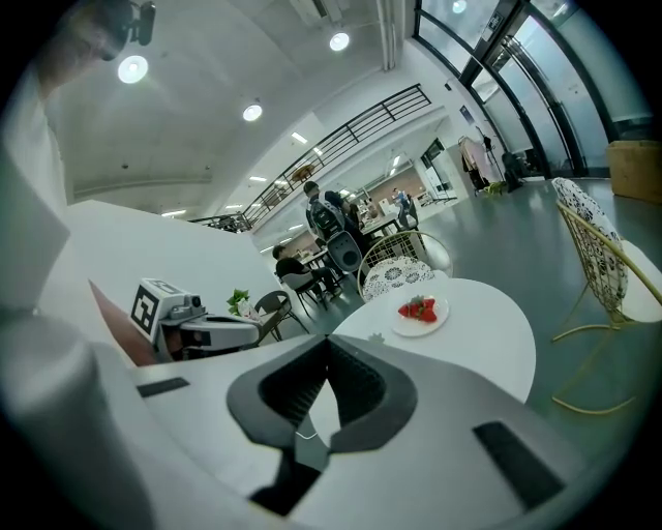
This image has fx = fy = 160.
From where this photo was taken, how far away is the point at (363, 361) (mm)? 66 mm
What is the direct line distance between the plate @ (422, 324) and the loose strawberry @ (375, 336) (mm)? 110 mm
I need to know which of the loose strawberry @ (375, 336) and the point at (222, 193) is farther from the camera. the point at (222, 193)
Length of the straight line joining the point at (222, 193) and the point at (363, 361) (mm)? 6904 mm
